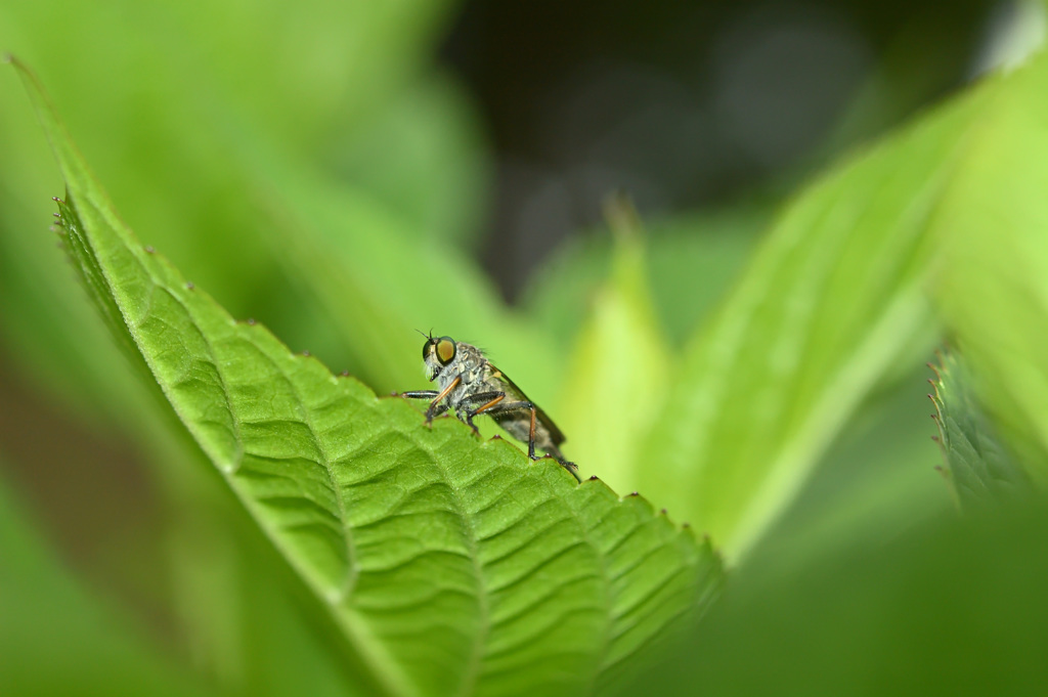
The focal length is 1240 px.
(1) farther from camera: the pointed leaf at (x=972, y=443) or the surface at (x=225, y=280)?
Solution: surface at (x=225, y=280)
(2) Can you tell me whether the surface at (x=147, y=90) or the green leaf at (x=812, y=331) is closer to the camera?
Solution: green leaf at (x=812, y=331)
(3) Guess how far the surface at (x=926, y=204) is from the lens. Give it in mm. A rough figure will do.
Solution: 128
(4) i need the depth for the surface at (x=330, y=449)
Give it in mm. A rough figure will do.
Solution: 105
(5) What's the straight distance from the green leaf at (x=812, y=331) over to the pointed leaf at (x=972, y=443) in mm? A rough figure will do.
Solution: 34
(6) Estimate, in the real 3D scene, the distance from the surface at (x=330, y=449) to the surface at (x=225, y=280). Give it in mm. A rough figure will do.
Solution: 67
